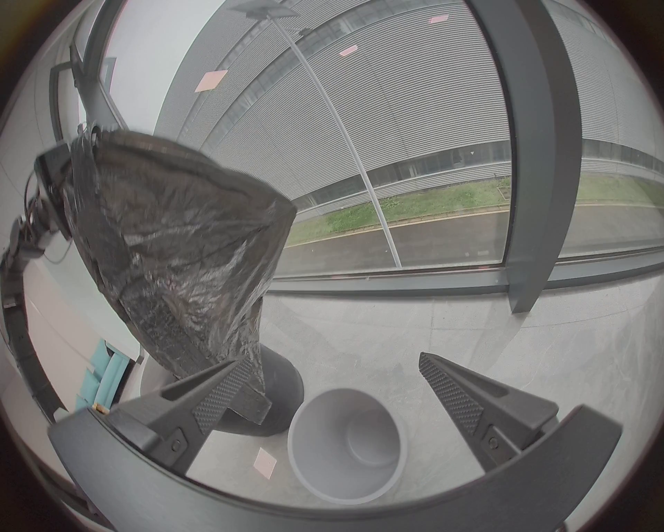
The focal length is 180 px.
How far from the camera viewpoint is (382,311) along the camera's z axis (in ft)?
2.150

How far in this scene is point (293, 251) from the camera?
0.849m

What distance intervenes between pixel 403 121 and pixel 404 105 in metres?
0.036

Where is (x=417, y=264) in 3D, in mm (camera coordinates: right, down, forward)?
(326, -6, 634)

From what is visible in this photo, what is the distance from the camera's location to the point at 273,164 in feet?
1.744

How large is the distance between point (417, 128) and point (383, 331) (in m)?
0.612

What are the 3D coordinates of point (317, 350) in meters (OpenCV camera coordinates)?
(-0.051, 0.332, 0.673)

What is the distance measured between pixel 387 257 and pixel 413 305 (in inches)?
7.89

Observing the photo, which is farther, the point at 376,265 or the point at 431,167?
the point at 376,265

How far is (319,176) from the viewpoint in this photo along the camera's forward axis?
20.37 inches

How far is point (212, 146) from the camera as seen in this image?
1.739 feet

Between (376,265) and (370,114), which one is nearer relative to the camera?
(370,114)

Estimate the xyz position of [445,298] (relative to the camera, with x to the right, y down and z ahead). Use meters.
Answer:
(0.401, 0.112, 0.557)

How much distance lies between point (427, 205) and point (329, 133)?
33.6 cm

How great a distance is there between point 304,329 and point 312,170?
2.095 ft

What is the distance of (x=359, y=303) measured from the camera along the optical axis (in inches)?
29.01

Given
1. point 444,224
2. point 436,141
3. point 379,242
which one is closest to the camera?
point 436,141

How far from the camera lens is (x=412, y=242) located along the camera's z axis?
22.70 inches

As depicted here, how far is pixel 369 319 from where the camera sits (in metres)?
0.661

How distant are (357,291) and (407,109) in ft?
2.075

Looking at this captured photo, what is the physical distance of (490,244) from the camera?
449mm

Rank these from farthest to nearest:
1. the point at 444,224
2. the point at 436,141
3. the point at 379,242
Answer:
the point at 379,242 → the point at 444,224 → the point at 436,141

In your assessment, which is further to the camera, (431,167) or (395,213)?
(395,213)
